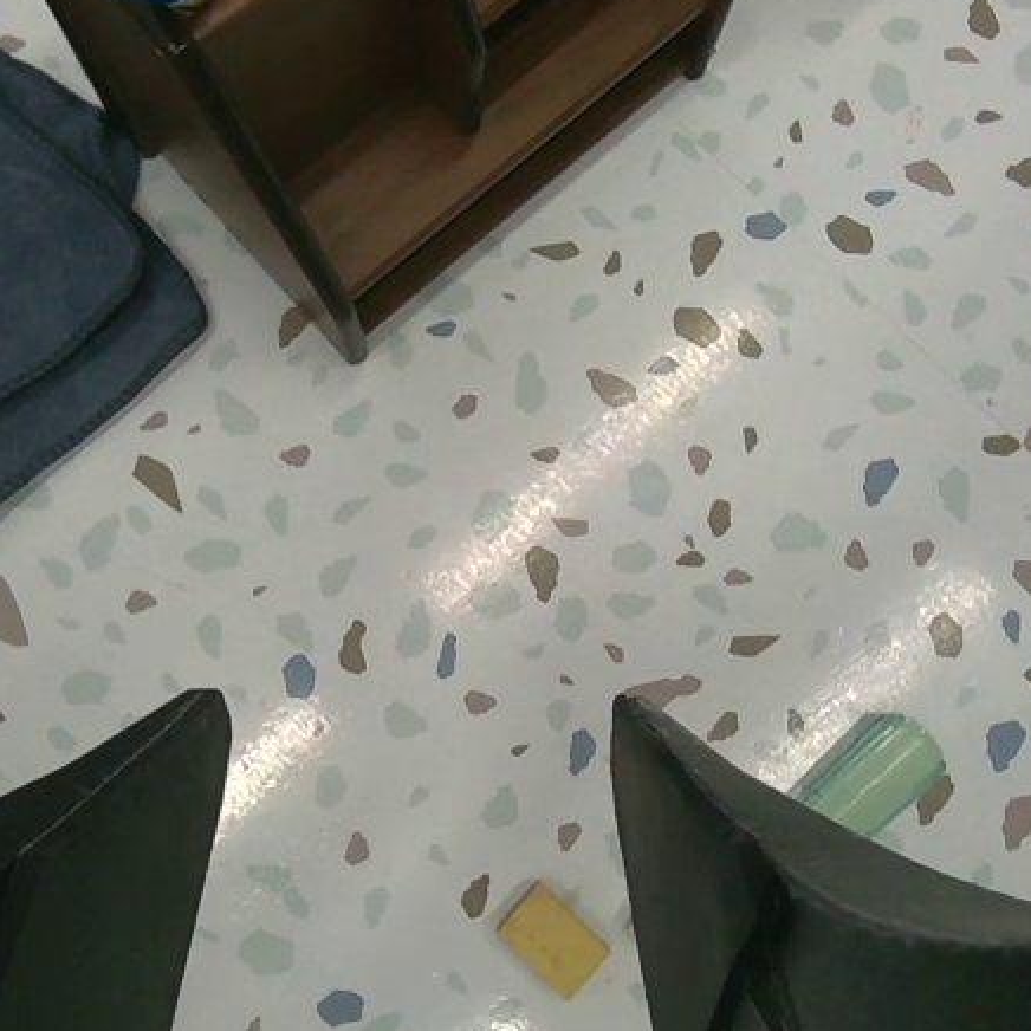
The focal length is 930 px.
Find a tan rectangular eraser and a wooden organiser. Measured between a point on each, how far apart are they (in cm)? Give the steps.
Tan rectangular eraser: at (542, 930), depth ≈ 30.6 cm
Wooden organiser: at (360, 126), depth ≈ 31.4 cm
Offset in the image plane ≈ 27.9 cm
Depth offset = 31.4 − 30.6 = 0.8 cm
Straight-line distance = √(offset in the image plane² + depth offset²) = √(27.9² + 0.8²) = 27.9 cm
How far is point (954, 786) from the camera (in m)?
0.322
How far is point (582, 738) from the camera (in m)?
0.328
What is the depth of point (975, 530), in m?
0.336
